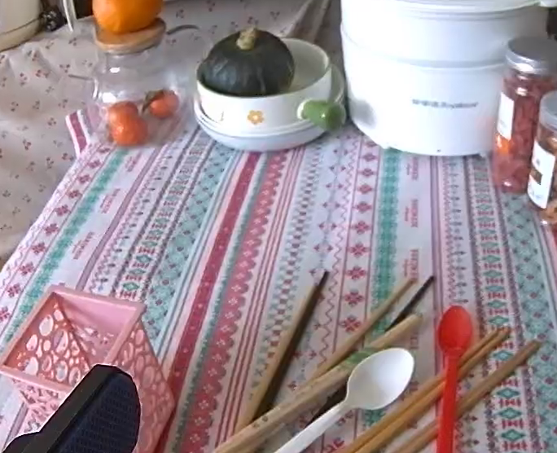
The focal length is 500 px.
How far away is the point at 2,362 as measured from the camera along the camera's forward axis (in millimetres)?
340

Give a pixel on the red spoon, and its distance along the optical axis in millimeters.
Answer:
[447, 417], 381 millimeters

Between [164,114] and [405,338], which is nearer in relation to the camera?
[405,338]

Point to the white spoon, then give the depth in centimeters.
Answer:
(339, 409), 39.0 centimeters

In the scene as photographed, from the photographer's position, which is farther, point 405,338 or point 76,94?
point 76,94

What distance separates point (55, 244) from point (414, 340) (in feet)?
1.175

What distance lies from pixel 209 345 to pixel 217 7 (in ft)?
1.758

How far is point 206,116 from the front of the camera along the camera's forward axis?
660 millimetres

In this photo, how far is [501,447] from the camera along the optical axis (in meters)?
0.362

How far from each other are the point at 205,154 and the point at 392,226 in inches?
9.44

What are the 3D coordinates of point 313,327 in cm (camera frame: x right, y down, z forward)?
(2.7, 8.0, 47.4)

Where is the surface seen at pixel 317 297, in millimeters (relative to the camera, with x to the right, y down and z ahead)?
(32, 59, 498)

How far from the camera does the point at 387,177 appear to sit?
2.003 feet

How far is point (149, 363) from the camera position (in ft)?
1.269

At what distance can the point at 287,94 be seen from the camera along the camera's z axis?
61.3cm

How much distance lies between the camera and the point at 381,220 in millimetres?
563

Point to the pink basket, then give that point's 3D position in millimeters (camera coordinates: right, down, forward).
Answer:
[71,344], at (-148, 83, 402)

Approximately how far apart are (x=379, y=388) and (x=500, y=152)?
0.918 ft

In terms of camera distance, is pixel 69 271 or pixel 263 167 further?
pixel 263 167

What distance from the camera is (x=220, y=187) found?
0.625 m
